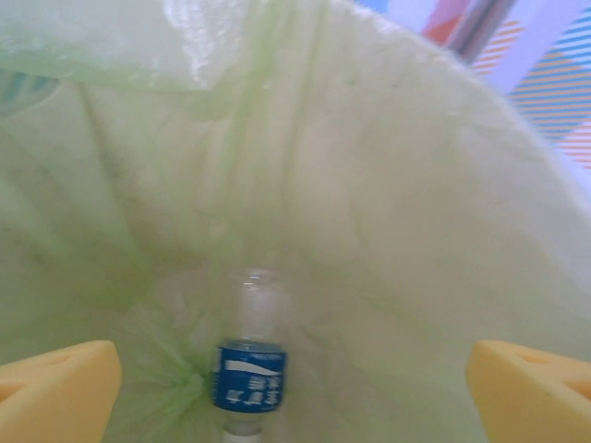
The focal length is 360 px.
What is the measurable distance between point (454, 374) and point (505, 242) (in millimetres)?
75

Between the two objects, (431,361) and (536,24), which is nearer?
(431,361)

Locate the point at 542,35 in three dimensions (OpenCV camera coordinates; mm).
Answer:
(291, -216, 414)

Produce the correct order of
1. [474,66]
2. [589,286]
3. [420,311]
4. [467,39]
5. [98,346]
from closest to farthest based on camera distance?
1. [98,346]
2. [589,286]
3. [420,311]
4. [467,39]
5. [474,66]

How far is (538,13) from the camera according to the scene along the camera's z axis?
15.98 inches

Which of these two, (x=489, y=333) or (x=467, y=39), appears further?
(x=467, y=39)

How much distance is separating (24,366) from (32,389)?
0.012 meters

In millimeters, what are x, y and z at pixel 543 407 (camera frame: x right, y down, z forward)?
(47, 35, 67)

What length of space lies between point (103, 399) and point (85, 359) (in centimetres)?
1.4

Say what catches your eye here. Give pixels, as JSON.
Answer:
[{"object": "blue label", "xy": [248, 375]}]

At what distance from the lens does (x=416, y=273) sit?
177 millimetres

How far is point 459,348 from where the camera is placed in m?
0.169

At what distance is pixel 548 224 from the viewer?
0.121m

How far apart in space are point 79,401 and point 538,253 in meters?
0.143

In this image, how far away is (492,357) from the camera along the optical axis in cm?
8.2

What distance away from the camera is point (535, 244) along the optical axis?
0.126 m

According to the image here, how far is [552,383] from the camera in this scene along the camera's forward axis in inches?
2.63

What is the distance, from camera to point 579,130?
1.426 ft
